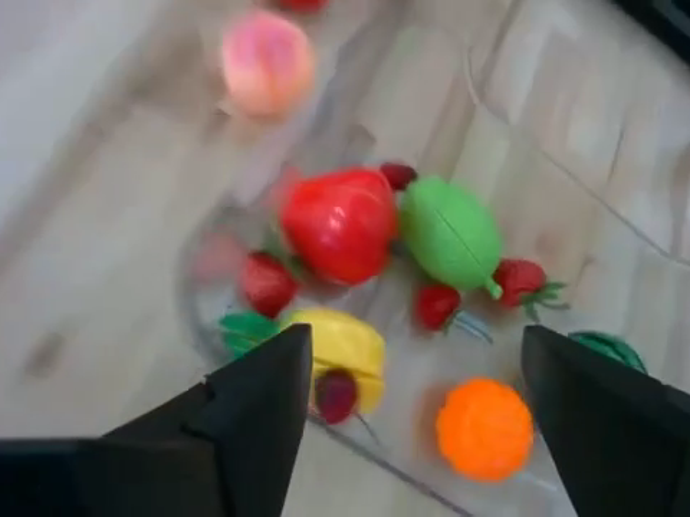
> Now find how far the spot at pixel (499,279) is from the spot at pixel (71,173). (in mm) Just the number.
235
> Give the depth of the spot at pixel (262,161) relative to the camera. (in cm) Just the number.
27.0
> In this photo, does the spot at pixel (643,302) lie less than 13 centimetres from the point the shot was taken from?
No.
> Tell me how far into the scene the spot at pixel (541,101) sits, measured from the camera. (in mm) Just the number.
357
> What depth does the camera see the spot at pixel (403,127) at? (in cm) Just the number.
30.8
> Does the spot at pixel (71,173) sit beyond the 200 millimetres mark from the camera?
Yes.
